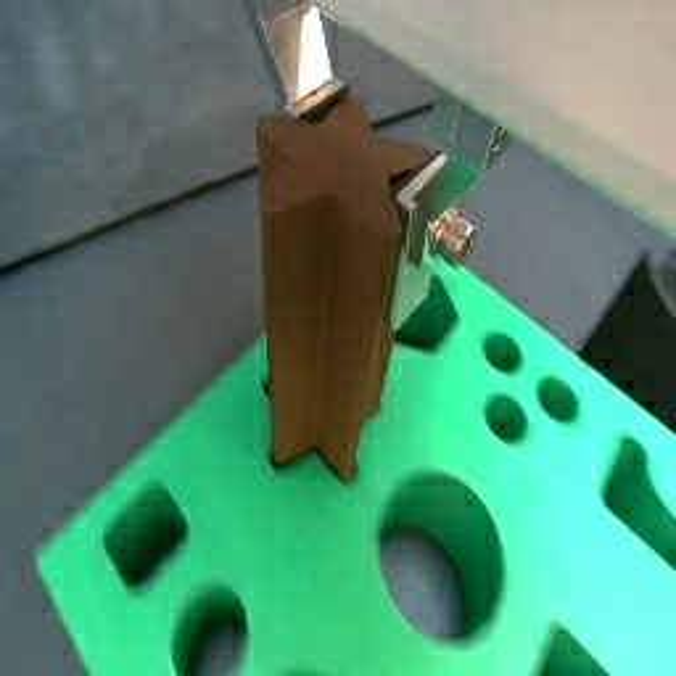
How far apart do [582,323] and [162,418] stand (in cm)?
29.9

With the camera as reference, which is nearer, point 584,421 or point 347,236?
point 347,236

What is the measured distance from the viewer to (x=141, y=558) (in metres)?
0.187

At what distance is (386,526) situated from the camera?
0.204 m

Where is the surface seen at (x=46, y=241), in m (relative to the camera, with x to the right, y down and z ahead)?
(-0.203, -0.053, 0.293)

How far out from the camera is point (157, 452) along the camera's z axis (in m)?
0.181

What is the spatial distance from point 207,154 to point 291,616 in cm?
28.1

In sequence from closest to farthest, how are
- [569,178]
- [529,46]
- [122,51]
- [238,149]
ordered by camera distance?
[529,46] < [122,51] < [238,149] < [569,178]

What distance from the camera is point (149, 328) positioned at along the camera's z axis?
27.3 cm

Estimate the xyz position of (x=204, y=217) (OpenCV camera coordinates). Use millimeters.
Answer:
(-100, -74, 330)

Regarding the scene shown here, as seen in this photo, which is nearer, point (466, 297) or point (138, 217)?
point (466, 297)

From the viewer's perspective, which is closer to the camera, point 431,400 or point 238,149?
point 431,400

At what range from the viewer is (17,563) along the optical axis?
0.199m

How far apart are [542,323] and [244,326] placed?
217 mm

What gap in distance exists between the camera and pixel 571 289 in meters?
0.326

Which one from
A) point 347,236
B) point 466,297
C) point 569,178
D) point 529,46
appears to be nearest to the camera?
point 529,46

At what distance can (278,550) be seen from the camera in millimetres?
166

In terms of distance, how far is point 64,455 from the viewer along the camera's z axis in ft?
0.745

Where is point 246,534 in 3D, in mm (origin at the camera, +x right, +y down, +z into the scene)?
(-34, 59, 168)

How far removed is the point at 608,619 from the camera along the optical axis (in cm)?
16.3

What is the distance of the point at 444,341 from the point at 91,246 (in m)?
0.259

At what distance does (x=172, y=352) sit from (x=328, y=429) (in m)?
0.139

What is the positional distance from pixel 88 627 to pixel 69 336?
0.164 m
